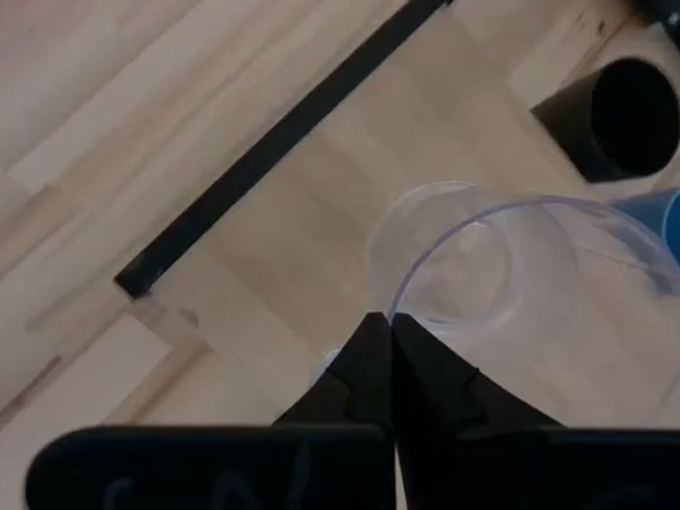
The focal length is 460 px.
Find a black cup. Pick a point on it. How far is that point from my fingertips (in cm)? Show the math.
Where the fingertips would meet: pixel (388, 340), depth ≈ 11.0 cm
Black cup: pixel (612, 119), depth ≈ 33.5 cm
Forward = object depth - fingertip depth = 33.5 - 11.0 = 22.5 cm
Right of the fingertips ≈ 18.6 cm
Down from the fingertips ≈ -12.3 cm
Distance = √(forward² + right² + down²) = √(22.5² + 18.6² + (-12.3)²) = 31.7 cm
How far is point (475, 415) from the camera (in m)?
0.061
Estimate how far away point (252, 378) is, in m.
0.203
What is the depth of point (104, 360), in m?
0.316
